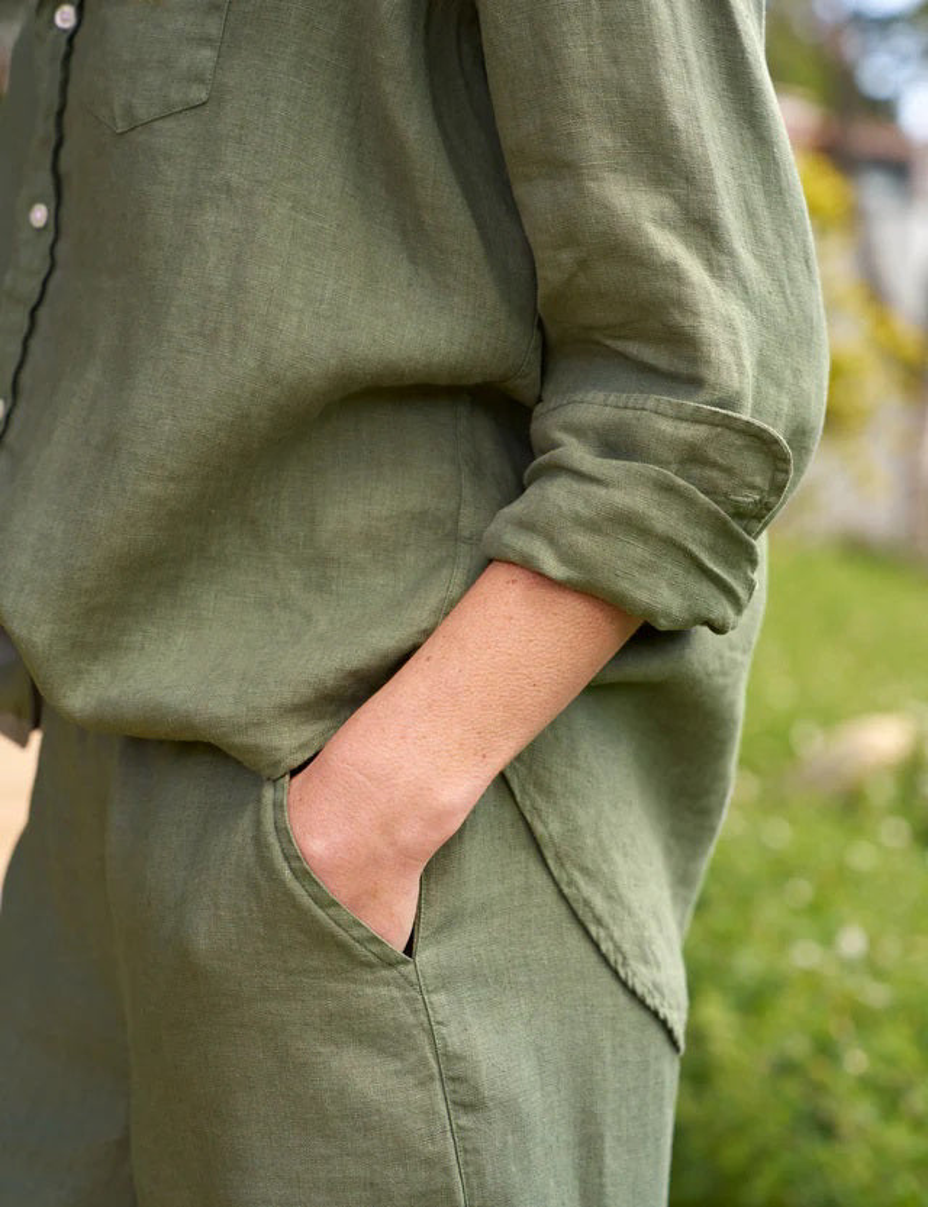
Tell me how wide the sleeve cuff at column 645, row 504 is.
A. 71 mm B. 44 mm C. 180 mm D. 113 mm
D
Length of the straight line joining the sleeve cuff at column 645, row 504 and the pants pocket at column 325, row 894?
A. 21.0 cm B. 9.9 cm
A
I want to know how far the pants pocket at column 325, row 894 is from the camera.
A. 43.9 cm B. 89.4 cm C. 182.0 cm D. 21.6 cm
B
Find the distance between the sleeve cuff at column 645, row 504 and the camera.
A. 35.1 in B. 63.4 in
A
